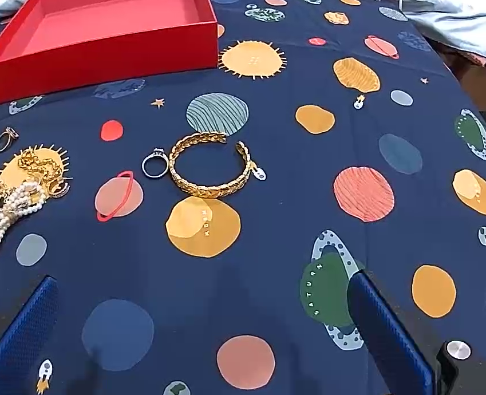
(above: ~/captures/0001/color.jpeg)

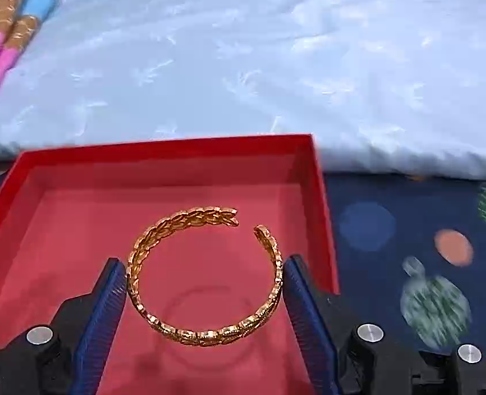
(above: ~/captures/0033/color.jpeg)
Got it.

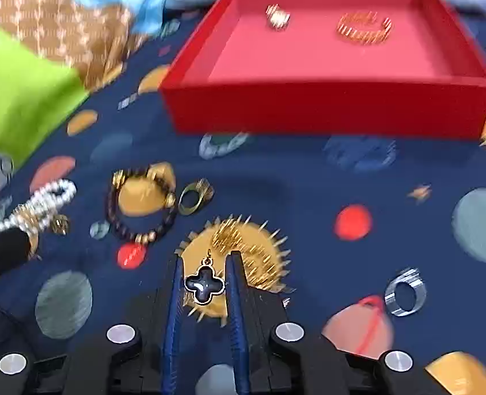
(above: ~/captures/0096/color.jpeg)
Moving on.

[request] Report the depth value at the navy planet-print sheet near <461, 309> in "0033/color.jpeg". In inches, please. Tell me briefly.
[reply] Depth: 7.7 inches.
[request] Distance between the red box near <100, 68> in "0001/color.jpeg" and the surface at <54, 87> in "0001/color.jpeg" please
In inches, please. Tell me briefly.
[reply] About 2.1 inches apart.
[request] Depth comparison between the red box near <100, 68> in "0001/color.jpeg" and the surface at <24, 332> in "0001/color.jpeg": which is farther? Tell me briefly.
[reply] It's the red box near <100, 68> in "0001/color.jpeg".
